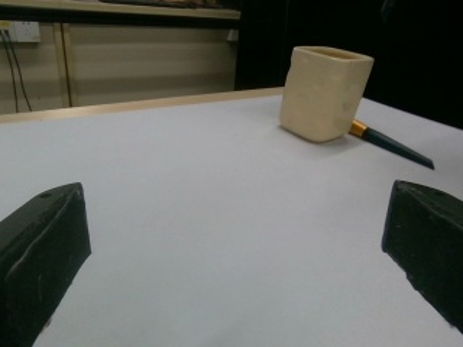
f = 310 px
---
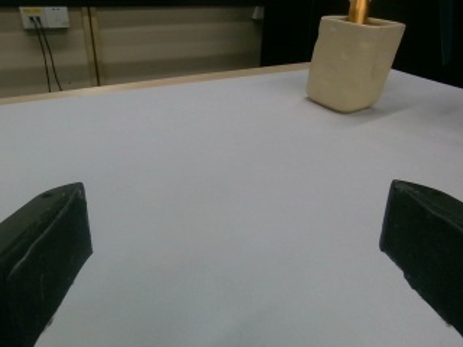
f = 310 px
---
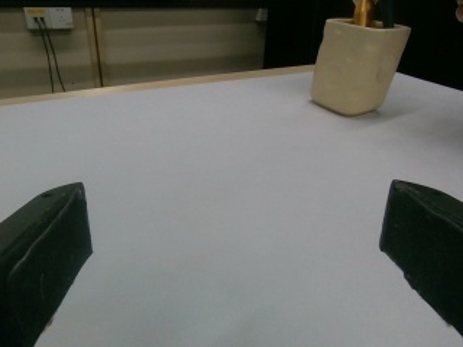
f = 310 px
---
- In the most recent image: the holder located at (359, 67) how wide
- 3.8 inches or so.
